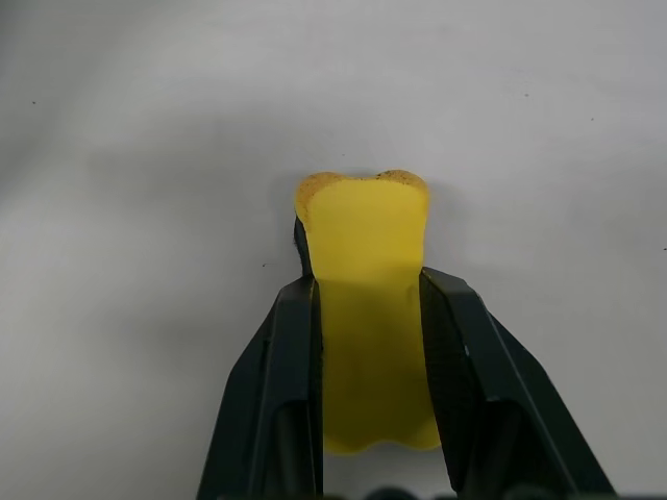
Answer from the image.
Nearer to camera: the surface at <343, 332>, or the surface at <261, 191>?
the surface at <343, 332>
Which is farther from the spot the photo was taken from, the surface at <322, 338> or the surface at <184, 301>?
the surface at <184, 301>
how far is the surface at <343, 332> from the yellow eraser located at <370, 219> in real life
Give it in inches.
about 1.1in
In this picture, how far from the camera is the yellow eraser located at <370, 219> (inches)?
about 3.9in
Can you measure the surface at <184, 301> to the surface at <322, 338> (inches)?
about 1.7in
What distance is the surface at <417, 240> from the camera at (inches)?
about 3.9in
